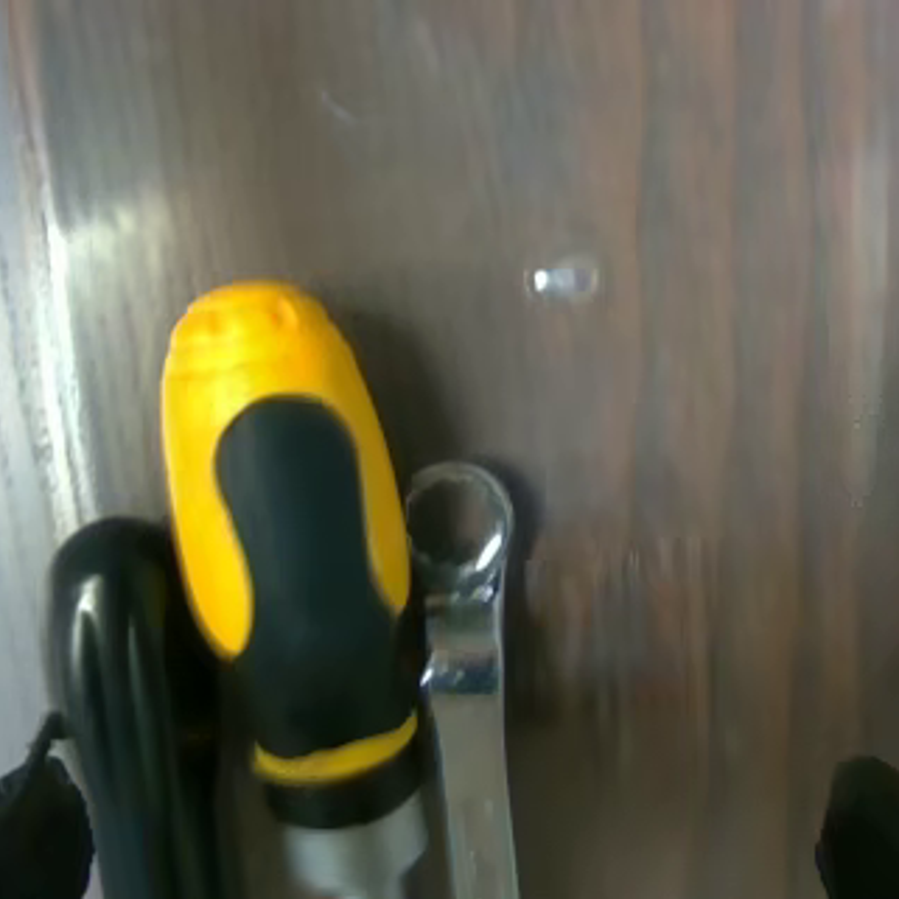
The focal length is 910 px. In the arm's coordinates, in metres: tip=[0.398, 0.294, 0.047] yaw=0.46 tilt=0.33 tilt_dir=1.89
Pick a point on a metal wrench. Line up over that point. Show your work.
Metal wrench: pixel (460, 505)
Spot straight below the gripper: (434, 704)
Error right in the image: about 0.004 m
Error up in the image: about 0.028 m
Image right, in the arm's axes = (cos(yaw), sin(yaw)) = (cos(0.46), sin(0.46)) = (0.896, 0.444)
Image up, in the arm's axes = (-sin(yaw), cos(yaw)) = (-0.444, 0.896)
Move = error right * image right + error up * image up = 0.004 * (0.896, 0.444) + 0.028 * (-0.444, 0.896) = (-0.009, 0.027) m
Target = tip + move = (0.398, 0.294) + (-0.009, 0.027) = (0.389, 0.321) m
Distance to move = sqrt((-0.009)^2 + 0.027^2) = 0.028 m
Lined up to begin with (within 0.02 m)? 0.028 >= 0.02, so no
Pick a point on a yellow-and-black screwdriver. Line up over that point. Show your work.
Yellow-and-black screwdriver: pixel (284, 499)
Spot straight below the gripper: (434, 704)
Error right in the image: about -0.020 m
Error up in the image: about 0.032 m
Image right, in the arm's axes = (cos(yaw), sin(yaw)) = (cos(0.46), sin(0.46)) = (0.896, 0.444)
Image up, in the arm's axes = (-sin(yaw), cos(yaw)) = (-0.444, 0.896)
Move = error right * image right + error up * image up = -0.020 * (0.896, 0.444) + 0.032 * (-0.444, 0.896) = (-0.032, 0.020) m
Target = tip + move = (0.398, 0.294) + (-0.032, 0.020) = (0.366, 0.314) m
Distance to move = sqrt((-0.032)^2 + 0.020^2) = 0.038 m
Lined up to begin with (within 0.02 m)? 0.038 >= 0.02, so no
